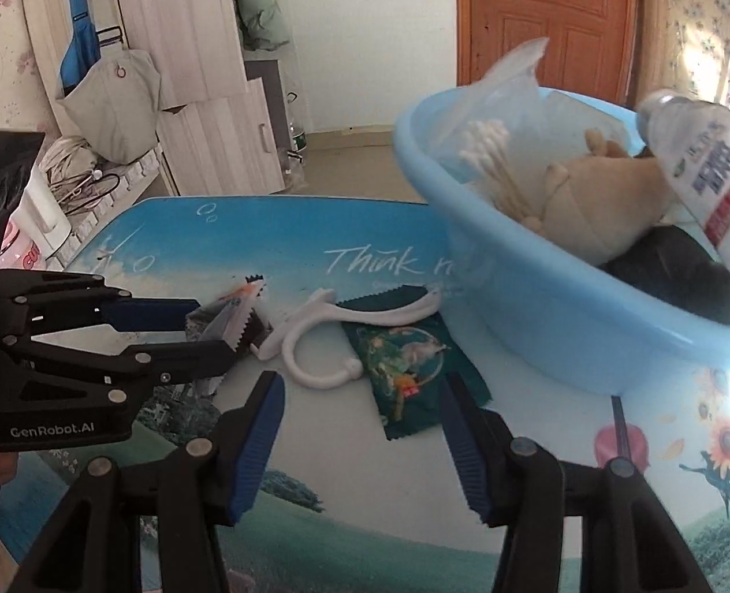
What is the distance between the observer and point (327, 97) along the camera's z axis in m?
1.385

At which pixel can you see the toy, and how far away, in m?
(589, 201), 0.119 m

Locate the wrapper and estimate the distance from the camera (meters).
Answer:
(238, 312), 0.160 meters

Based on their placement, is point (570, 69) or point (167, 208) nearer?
point (167, 208)

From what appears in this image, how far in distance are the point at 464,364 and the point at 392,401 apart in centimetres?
3.9

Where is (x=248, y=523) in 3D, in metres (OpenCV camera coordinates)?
(-0.049, 0.097, 0.122)

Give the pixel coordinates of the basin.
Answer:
[549,323]

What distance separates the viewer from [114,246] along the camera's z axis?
0.912ft

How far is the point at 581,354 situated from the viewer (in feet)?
0.402

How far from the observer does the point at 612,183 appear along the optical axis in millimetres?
110

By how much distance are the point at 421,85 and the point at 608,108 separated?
135.3cm

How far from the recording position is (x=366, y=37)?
1.170 m

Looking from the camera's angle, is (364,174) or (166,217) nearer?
(166,217)

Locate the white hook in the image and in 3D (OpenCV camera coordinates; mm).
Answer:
[292,355], at (-36, 29, 172)

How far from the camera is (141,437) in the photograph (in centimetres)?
15.0

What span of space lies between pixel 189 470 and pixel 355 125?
64.69 inches

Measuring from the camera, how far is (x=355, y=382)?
0.557ft

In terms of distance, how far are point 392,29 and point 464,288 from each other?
142.9 cm

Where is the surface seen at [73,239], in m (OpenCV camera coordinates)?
(-0.609, -0.113, 0.547)

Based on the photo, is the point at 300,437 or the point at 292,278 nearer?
the point at 300,437

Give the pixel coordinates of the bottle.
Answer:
(722,184)

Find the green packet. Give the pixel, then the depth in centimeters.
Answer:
(412, 369), 16.2 centimeters

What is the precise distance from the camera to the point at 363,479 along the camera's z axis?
0.136 m
